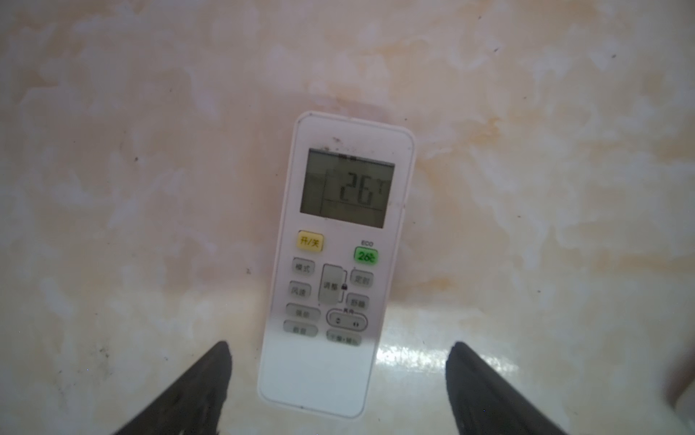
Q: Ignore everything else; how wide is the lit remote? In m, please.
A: 0.055 metres
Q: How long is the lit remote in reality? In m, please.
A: 0.134 metres
